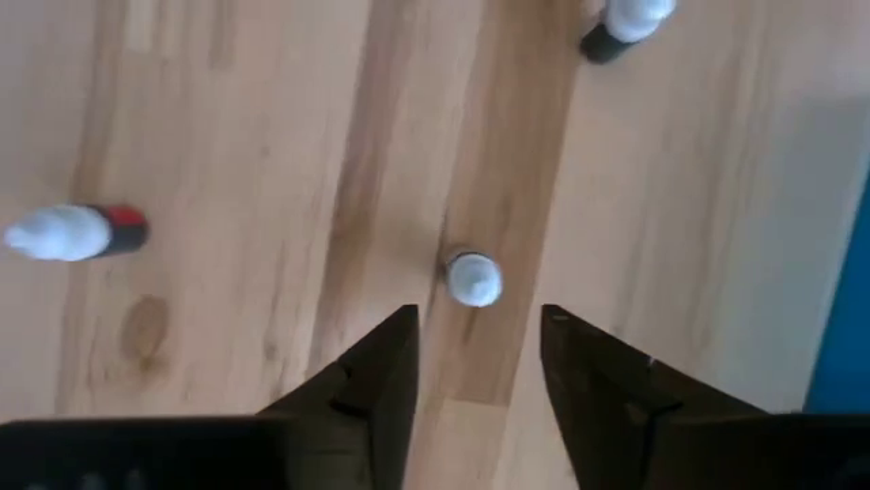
[request] From the camera's view, which side of the gripper is the bottle at x=68, y=232 on, right or left?
[reply] left
[request] From the camera's viewpoint, should the white cap at x=472, y=270 be moved right or left to close the sideways gap to the bottle at x=68, y=232?
[reply] left
